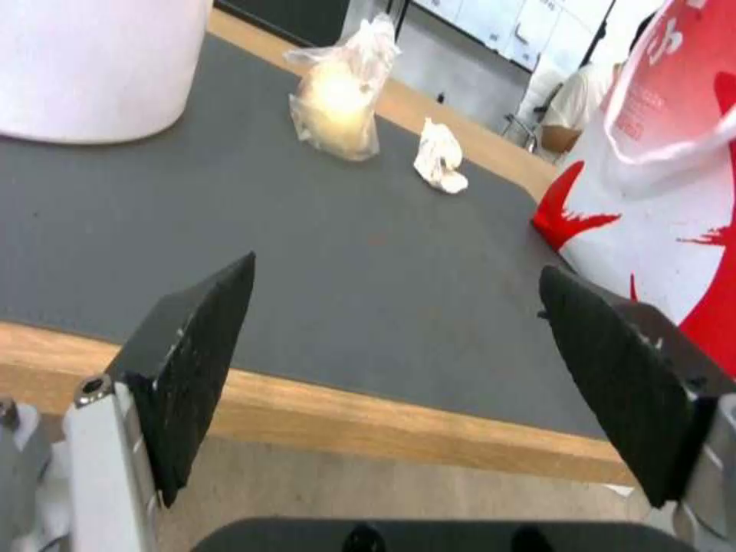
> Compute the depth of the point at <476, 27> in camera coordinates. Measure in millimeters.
2978mm
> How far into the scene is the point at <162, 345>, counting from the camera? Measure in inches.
3.3in
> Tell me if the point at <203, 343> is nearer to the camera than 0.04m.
no
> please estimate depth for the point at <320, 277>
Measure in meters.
0.238m
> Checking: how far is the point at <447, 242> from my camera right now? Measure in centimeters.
35.2cm
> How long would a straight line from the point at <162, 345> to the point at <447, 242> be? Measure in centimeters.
29.7cm
